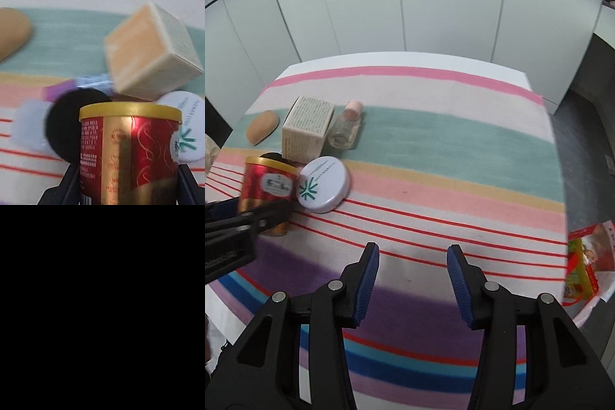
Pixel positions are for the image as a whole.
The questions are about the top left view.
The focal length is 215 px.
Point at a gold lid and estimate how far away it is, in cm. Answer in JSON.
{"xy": [130, 111], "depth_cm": 9.4}
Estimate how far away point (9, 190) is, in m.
0.134
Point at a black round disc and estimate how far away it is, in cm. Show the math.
Position in the image: (65, 120)
Edge pixels: (55, 152), (89, 88)
Apparent span = √((89 - 55)² + (152 - 88)²) = 72 px
Physical span ≈ 4.5 cm
Distance = focal length · physical span / apparent span = 215 · 4.5 / 72 = 13.4 cm
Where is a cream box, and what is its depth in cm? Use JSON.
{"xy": [153, 54], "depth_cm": 12.4}
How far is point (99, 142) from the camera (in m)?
0.097
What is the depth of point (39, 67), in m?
0.173
